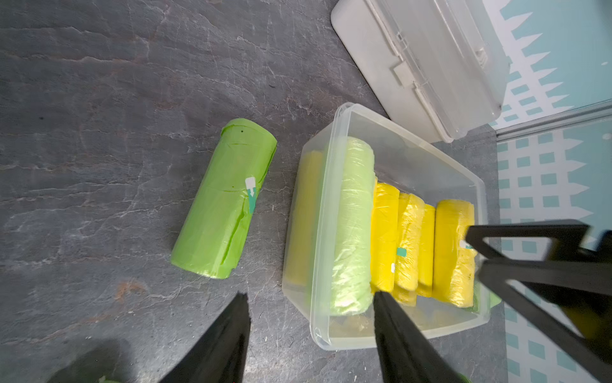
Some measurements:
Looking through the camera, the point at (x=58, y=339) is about 14.6 centimeters away.
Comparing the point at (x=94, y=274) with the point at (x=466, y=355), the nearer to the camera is the point at (x=94, y=274).
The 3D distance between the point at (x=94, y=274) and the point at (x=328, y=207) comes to 18.1 centimeters.
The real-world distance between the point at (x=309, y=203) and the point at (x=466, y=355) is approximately 48.7 centimeters.
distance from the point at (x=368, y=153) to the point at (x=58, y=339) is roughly 26.5 centimeters
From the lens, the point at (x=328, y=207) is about 17.0 centimeters away.
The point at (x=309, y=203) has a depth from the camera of 21.2 centimeters.
